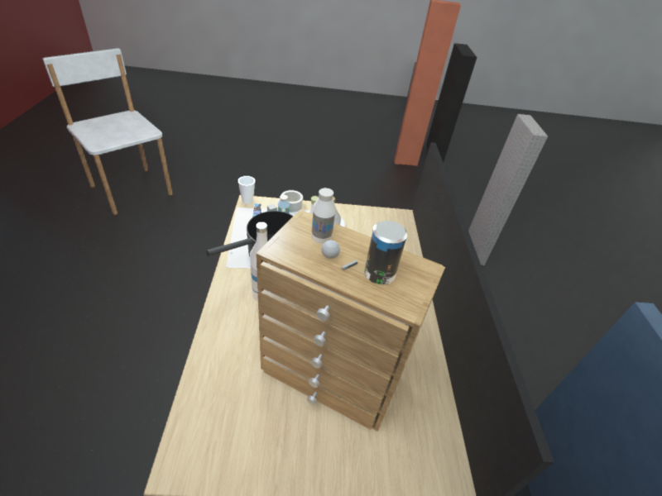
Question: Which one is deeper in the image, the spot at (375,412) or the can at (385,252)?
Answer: The spot at (375,412)

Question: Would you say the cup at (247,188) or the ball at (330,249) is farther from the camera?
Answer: The cup

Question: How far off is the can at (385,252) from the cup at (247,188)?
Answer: 1052 mm

